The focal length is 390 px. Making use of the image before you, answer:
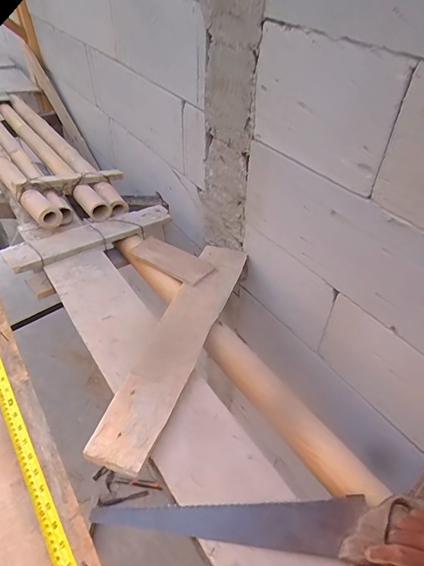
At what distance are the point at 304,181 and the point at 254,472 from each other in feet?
1.658

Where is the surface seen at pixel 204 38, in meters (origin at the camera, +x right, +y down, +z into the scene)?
(-0.016, -0.494, 0.791)

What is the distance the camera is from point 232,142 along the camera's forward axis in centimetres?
84.2

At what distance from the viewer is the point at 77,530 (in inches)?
22.13

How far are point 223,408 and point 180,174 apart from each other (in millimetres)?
680

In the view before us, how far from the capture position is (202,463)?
0.582 meters

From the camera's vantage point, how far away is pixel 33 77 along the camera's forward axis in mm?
1858

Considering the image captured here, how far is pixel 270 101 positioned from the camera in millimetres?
714

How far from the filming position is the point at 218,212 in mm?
1004

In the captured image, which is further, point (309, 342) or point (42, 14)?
point (42, 14)

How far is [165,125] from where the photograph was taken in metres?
1.064

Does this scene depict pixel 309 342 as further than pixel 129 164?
No

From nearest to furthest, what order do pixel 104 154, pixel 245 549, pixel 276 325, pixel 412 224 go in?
pixel 245 549, pixel 412 224, pixel 276 325, pixel 104 154

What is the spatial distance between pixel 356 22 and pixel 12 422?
0.787 meters

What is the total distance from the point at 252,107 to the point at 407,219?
14.55 inches

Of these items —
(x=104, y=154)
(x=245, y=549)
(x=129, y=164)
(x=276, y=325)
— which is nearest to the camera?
(x=245, y=549)

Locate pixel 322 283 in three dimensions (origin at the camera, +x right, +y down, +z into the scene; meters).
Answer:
(0.221, 0.001, 0.781)

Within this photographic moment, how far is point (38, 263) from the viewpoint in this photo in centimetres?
86.7

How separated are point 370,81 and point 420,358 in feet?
1.447

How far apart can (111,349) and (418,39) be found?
25.22 inches

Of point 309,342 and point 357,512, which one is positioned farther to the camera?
point 309,342

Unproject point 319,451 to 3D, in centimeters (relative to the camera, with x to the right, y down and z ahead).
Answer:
(16.7, 26.3, 61.1)

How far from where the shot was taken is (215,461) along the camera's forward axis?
584 mm
